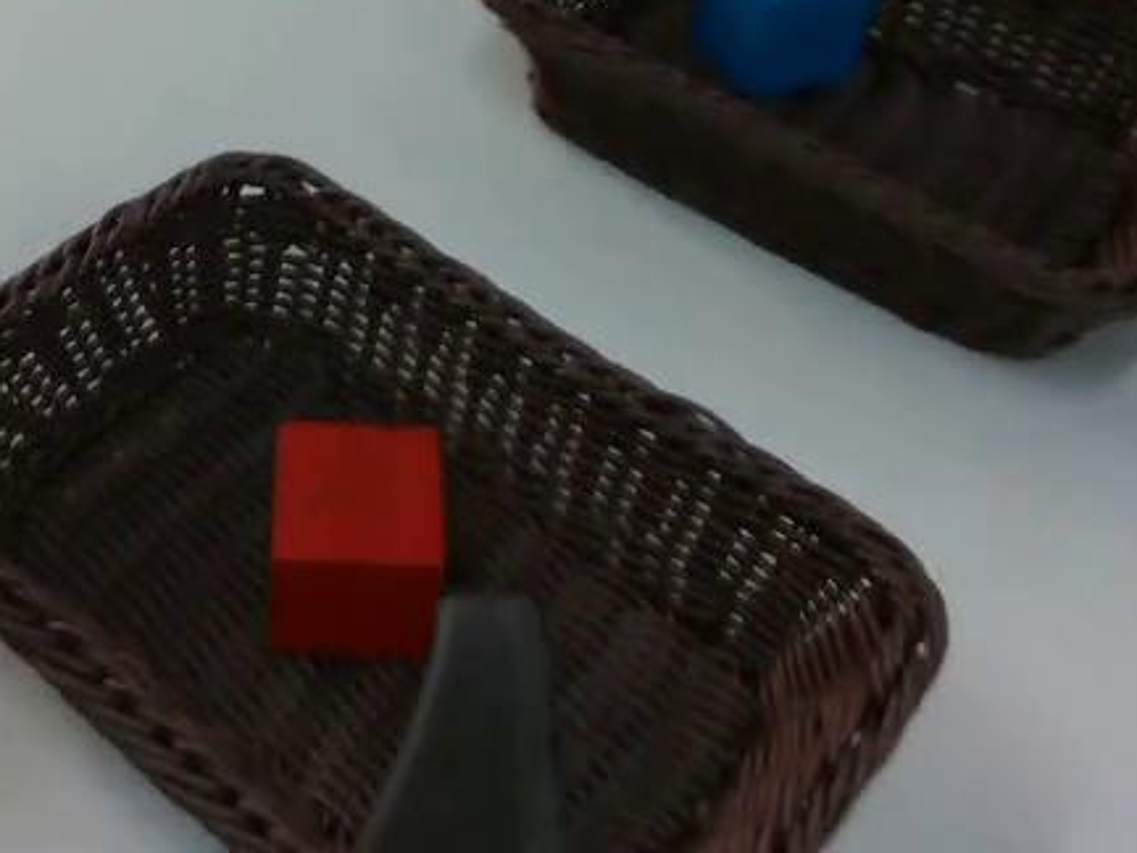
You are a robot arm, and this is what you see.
What is the longest dimension of the red cube at <359, 485>?
1. 1.8 cm
2. 3.6 cm
3. 6.9 cm
4. 0.9 cm
-> 3. 6.9 cm
